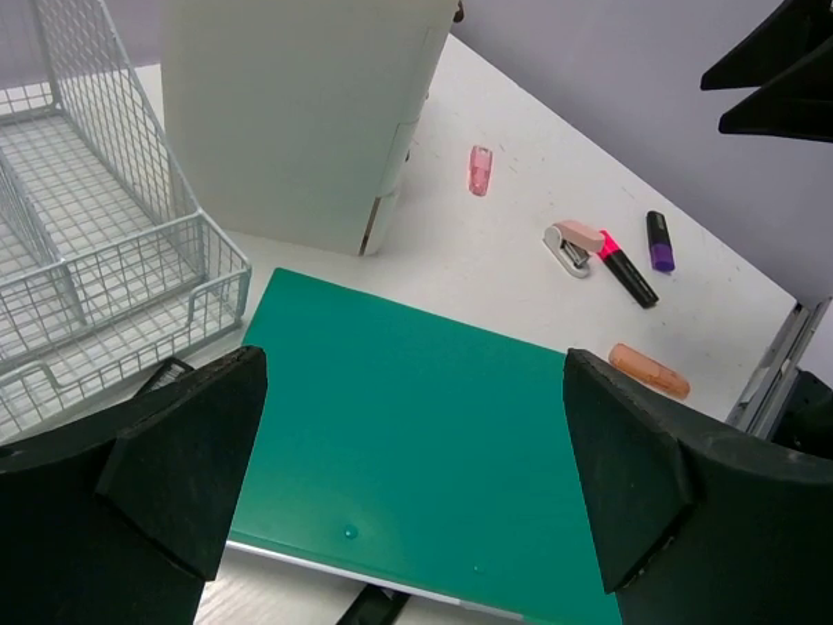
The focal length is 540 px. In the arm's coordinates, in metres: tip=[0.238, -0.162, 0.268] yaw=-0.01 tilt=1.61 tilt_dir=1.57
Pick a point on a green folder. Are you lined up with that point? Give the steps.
Green folder: at (411, 465)
Spot straight below the gripper: (296, 588)
Gap right in the picture ≈ 0.066 m
Gap up in the picture ≈ 0.082 m
Picture right, in the arm's axes = (cos(yaw), sin(yaw)) = (cos(-0.01), sin(-0.01)) = (1.000, -0.010)
Picture up, in the arm's axes = (-sin(yaw), cos(yaw)) = (0.010, 1.000)
Move = gap right * picture right + gap up * picture up = 0.066 * (1.000, -0.010) + 0.082 * (0.010, 1.000) = (0.067, 0.081) m
New position = tip + move = (0.238, -0.162) + (0.067, 0.081) = (0.305, -0.081) m
Length of the move = sqrt(0.067^2 + 0.081^2) = 0.105 m
Lined up (within 0.02 m)? 0.105 >= 0.02, so no
